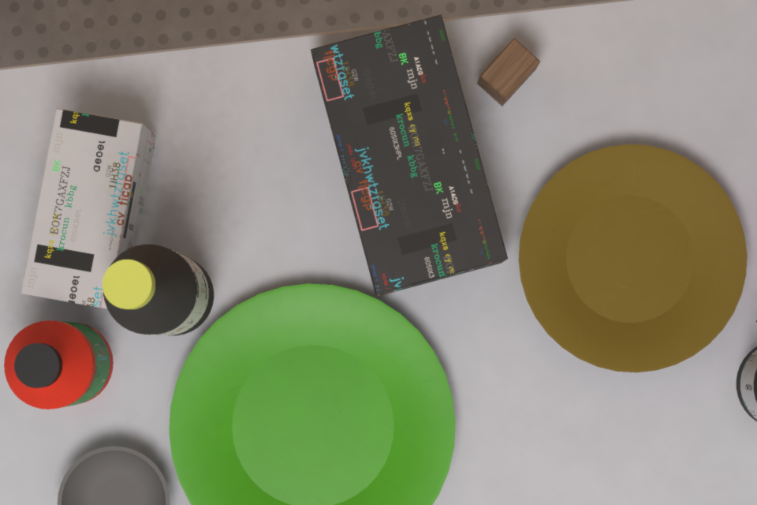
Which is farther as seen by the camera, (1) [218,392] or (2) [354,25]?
(2) [354,25]

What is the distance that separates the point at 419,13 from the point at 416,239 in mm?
776

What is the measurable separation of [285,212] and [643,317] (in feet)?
0.91

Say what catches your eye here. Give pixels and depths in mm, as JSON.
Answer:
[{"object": "plate", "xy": [632, 258], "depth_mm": 1227}, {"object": "box", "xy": [408, 155], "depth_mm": 1168}]

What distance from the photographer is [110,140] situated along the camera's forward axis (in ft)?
3.81

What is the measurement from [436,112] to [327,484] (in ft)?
0.94

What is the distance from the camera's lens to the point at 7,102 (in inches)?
48.71

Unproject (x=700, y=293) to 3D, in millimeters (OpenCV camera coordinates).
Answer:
(239, 30, 1221)

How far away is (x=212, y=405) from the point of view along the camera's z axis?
121.5cm

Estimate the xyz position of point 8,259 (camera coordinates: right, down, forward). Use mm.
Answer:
(-276, 5, 1231)

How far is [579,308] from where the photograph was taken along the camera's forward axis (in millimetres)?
1222

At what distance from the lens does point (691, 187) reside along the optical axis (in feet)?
4.00

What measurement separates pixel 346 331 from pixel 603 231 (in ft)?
0.67

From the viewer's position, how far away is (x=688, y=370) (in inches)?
48.29

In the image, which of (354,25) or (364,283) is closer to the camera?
(364,283)

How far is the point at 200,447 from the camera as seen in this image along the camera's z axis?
1.21 metres

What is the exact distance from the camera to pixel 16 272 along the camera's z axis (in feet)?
4.04
